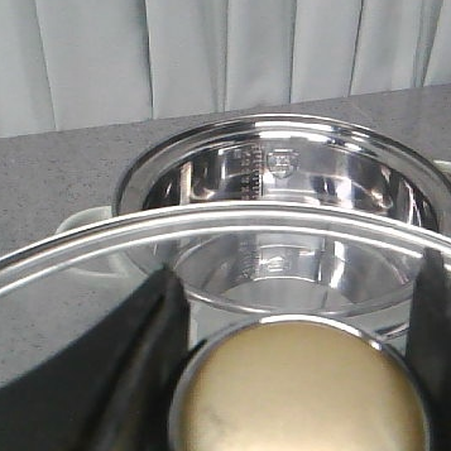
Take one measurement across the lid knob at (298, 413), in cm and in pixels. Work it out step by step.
Physical span ≈ 3.9 cm
Edge pixels: (168, 413), (430, 413)
Span in pixels = 430 − 168 = 262 px
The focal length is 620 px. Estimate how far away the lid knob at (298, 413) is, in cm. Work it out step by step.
Depth = focal length × physical span / span in pixels = 620 × 3.9 / 262 = 9.2 cm
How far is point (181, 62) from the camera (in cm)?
75.6
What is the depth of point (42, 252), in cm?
17.5
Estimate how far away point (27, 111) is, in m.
0.71
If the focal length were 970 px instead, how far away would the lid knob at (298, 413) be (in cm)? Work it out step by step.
Depth = focal length × physical span / span in pixels = 970 × 3.9 / 262 = 14.4 cm
